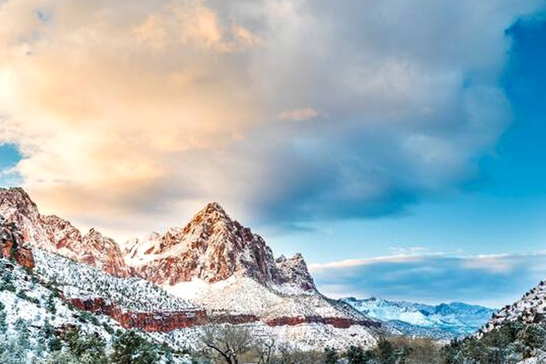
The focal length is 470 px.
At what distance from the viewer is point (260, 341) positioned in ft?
99.1

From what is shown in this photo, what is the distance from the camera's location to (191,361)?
182ft

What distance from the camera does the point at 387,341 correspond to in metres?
70.3

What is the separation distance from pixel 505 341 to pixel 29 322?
49181 millimetres

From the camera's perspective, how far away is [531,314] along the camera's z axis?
3030 inches

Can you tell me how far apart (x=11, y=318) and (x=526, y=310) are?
254 feet

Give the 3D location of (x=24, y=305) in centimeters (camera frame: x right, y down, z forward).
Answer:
(-2820, 1402, 4866)

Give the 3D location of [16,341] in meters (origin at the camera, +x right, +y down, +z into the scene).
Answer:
(-22.36, 13.90, 37.26)

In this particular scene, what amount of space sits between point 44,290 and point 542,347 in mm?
57994

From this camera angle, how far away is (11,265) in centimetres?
6432

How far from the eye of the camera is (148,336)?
7610cm

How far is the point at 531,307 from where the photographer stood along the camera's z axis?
82.5 m

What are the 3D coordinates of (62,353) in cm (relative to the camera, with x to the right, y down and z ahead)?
(-1125, 915, 2309)

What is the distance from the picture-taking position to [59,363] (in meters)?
19.3

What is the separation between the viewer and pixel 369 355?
66.8m
